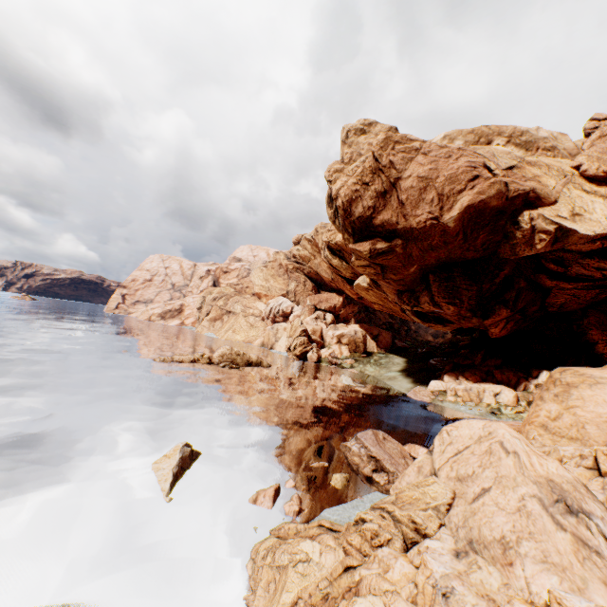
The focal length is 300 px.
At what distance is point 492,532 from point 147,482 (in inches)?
522

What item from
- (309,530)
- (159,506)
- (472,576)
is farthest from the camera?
(159,506)

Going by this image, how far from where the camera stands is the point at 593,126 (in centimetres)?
4278

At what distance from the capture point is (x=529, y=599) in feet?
18.7

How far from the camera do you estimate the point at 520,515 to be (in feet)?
21.1

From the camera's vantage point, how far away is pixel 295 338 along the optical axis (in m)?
63.4

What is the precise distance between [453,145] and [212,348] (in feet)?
166

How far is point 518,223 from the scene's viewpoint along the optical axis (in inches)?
1296

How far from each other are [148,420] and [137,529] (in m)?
10.4

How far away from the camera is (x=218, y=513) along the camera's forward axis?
39.5ft

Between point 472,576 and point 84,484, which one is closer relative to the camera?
point 472,576

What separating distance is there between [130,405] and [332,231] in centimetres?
5158

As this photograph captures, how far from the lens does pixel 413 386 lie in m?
47.2

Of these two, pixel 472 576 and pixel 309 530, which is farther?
pixel 309 530

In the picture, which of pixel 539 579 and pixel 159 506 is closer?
pixel 539 579

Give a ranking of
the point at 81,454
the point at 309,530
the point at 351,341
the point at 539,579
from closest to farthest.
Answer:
the point at 539,579, the point at 309,530, the point at 81,454, the point at 351,341

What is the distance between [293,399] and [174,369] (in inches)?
607

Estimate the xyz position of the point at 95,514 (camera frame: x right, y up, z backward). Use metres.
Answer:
(-7.53, -7.64, -10.98)

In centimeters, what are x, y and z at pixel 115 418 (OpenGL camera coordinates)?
(-1206, -738, -1944)

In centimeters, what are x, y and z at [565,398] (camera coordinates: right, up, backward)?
(864, -314, -1000)

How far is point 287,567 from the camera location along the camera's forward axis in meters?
7.70

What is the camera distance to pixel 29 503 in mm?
11023

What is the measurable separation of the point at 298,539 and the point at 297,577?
1.15 metres
